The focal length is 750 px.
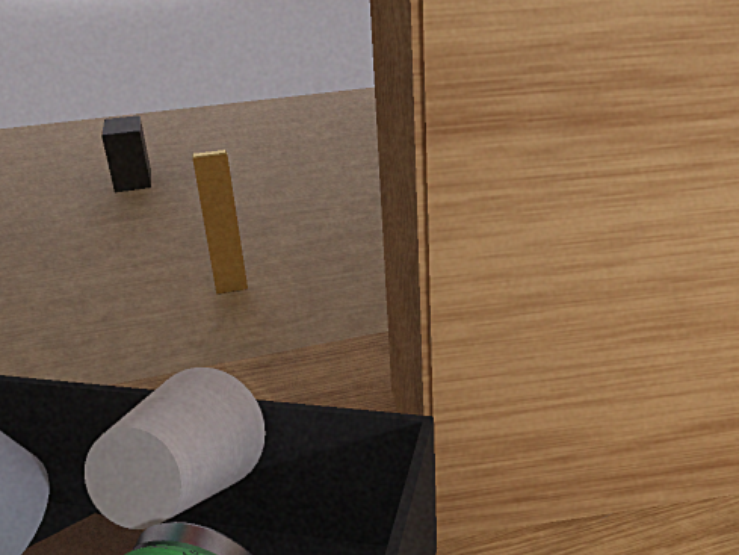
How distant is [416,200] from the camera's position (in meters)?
0.432

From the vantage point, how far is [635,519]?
0.552 meters

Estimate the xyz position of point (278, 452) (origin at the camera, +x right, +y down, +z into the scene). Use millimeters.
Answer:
(-63, 122, 524)

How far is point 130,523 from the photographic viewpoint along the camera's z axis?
0.426 metres

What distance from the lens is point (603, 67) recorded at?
0.403m

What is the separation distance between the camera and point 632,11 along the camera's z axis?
39.2 centimetres

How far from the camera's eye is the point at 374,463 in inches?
19.98

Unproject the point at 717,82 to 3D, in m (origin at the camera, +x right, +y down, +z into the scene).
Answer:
(0.196, -0.110, 0.415)

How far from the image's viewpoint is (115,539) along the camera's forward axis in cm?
51.7

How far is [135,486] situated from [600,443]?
0.313 meters

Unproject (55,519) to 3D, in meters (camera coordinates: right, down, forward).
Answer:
(-0.243, 0.187, 0.590)

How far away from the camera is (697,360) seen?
1.650ft

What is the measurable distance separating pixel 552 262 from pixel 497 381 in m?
0.090

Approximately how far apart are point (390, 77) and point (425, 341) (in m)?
0.172

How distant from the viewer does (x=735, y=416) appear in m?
0.530
